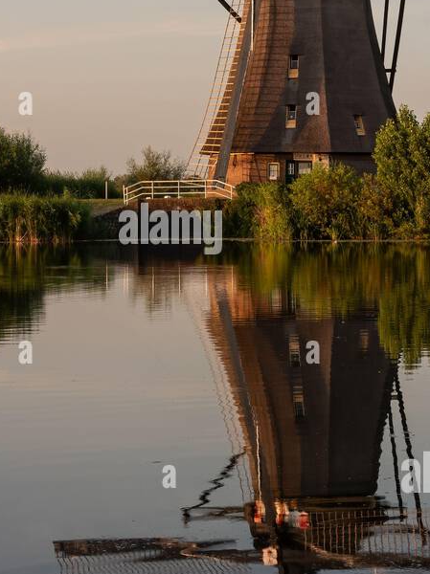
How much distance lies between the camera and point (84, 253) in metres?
46.2

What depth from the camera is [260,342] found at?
17.6 meters

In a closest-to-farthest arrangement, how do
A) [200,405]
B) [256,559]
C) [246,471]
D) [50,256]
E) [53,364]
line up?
[256,559] < [246,471] < [200,405] < [53,364] < [50,256]

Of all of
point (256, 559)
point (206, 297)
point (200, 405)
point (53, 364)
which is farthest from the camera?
point (206, 297)

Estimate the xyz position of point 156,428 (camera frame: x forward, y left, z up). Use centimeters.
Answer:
(1178, 48, -117)

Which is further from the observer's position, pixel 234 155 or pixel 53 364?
pixel 234 155

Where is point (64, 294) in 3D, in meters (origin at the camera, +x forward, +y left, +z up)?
(27.41, 2.90, -0.14)

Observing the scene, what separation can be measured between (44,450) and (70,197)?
40.9 meters

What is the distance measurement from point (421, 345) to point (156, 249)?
29275 mm

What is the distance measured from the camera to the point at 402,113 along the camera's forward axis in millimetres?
47544

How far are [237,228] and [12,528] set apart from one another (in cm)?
4024

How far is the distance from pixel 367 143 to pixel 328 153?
5.23 feet

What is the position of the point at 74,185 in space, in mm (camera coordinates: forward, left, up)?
(64788, 6428, 4659)

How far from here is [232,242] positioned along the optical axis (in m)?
49.0

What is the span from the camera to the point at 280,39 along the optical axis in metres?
46.8

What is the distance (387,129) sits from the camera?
47251mm

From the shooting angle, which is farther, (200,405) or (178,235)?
(178,235)

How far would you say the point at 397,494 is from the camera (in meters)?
9.08

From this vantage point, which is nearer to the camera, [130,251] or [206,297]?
[206,297]

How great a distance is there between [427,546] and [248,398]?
5.50 meters

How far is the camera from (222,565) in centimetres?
737

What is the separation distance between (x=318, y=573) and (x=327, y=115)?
40854 millimetres

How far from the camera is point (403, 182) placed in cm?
4706
